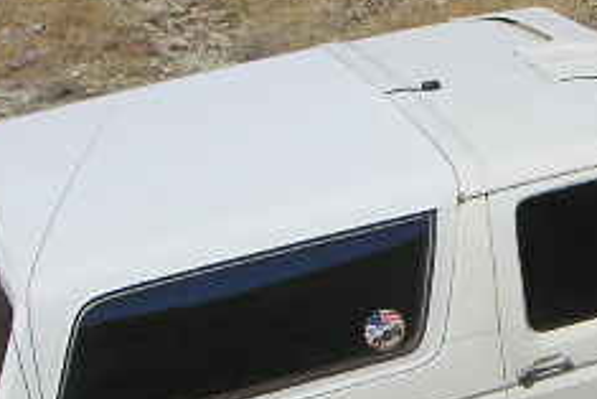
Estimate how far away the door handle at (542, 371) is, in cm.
738.4
